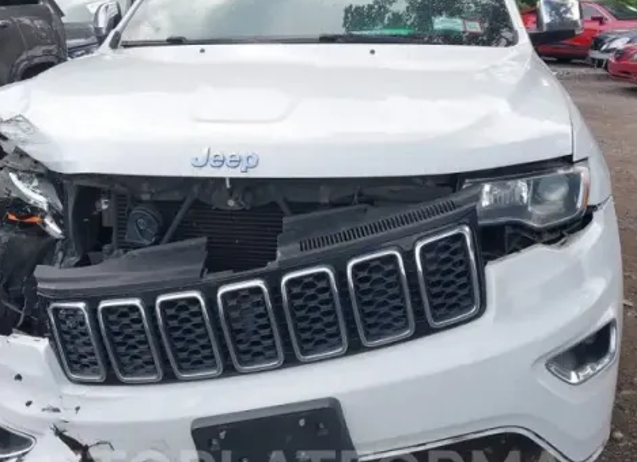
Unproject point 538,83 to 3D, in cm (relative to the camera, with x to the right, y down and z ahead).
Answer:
(69, -46, 256)

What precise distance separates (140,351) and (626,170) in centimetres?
603

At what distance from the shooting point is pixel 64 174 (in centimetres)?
218

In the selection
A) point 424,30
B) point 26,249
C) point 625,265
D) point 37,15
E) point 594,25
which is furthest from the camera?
point 594,25

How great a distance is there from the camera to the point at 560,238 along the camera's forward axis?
2168mm

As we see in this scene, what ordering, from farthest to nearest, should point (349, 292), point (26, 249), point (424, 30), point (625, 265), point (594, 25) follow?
point (594, 25) > point (625, 265) > point (424, 30) > point (26, 249) > point (349, 292)

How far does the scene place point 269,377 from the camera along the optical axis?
78.5 inches

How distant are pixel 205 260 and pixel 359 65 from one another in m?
0.95

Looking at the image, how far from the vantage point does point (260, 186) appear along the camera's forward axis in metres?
2.15

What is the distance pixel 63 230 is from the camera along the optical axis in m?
2.32

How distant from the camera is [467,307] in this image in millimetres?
2004

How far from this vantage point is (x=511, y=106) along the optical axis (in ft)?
7.28

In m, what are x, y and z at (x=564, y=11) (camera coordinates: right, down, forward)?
(1.17, -1.05, 3.91)

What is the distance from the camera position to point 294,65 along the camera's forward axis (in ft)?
8.81

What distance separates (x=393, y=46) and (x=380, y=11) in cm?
35

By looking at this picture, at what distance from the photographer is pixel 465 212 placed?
1.97 metres

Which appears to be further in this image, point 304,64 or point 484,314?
point 304,64

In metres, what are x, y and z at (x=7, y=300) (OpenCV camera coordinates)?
(-0.90, 0.20, 2.33)

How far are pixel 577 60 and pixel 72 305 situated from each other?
17261 mm

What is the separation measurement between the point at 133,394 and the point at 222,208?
1.77 feet

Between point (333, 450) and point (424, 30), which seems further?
point (424, 30)

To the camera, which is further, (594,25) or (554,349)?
(594,25)

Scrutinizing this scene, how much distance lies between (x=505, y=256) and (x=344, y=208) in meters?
0.43
